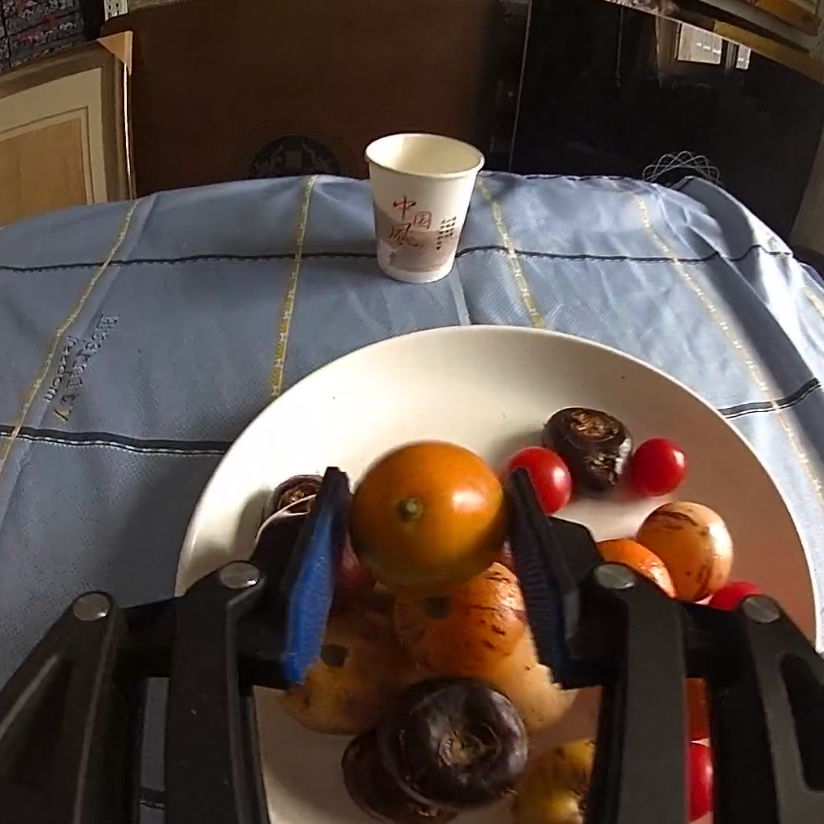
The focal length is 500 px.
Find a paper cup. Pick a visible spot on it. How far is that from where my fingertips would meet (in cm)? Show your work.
Where the fingertips would meet: at (424, 489), depth ~ 13.1 cm
Paper cup: at (421, 177), depth ~ 27.4 cm
Ahead = object depth - fingertip depth = 27.4 - 13.1 = 14.3 cm
Right of the fingertips ~ -0.2 cm
Down from the fingertips ~ -13.9 cm
Distance = sqrt(ahead**2 + right**2 + down**2) = sqrt(14.3**2 + (-0.2)**2 + (-13.9)**2) = 19.9 cm
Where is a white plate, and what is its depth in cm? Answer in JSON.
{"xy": [483, 390], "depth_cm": 24.8}
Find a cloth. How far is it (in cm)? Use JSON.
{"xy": [32, 427], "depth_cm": 21.5}
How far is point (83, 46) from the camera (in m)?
0.74
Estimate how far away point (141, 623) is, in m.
0.07
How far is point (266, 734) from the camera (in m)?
0.12
